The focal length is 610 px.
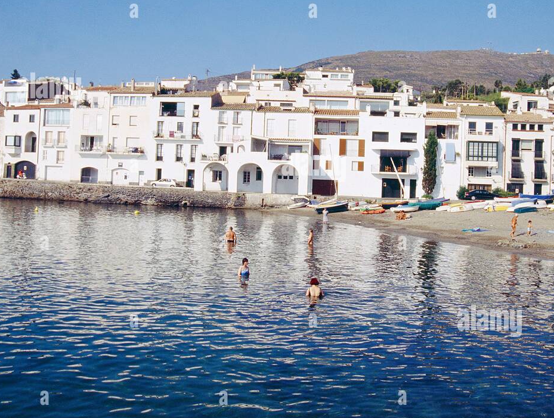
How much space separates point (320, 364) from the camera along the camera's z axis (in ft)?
58.7

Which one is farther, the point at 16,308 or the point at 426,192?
the point at 426,192

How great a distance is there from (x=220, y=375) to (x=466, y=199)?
6263cm

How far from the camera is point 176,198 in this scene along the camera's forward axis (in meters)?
79.2

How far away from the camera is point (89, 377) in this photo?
16701 mm

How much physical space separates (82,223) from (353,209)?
30385mm

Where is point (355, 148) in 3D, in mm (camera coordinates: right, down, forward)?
(10314, -7923, 78722)

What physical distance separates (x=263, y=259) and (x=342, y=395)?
73.1 feet

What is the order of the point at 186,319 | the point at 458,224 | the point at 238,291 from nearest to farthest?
the point at 186,319 → the point at 238,291 → the point at 458,224

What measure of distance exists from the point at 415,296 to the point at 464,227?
2931 centimetres

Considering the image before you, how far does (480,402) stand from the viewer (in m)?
15.2

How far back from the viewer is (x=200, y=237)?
48.5 m

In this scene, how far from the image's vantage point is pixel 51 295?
26333 mm

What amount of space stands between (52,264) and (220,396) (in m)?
21.8

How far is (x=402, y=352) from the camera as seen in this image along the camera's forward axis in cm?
1916

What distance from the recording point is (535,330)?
22014 mm

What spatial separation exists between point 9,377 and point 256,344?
7.12 meters

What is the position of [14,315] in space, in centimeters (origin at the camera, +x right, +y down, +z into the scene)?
(-960, 389, 2298)

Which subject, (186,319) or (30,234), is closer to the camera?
(186,319)

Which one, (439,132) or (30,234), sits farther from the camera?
(439,132)

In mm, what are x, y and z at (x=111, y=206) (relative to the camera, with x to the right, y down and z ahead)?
(-20917, -367, 78494)

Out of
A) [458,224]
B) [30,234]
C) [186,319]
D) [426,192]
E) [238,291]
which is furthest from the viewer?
[426,192]

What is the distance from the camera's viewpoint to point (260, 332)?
21091 millimetres
